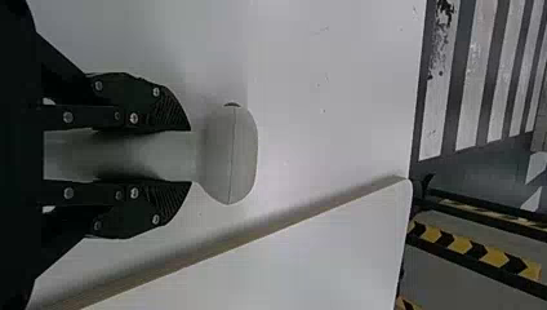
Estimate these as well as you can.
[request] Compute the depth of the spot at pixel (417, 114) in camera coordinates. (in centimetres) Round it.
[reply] Maybe 192 cm.
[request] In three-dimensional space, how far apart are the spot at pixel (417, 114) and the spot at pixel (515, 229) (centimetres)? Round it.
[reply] About 89 cm.
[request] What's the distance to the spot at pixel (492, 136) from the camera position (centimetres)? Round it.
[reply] Close to 298 cm.
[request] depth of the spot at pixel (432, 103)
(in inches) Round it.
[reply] Around 80 in.
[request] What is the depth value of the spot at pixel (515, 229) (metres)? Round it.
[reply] Around 1.65 m.
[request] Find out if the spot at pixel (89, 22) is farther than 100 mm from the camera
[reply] Yes
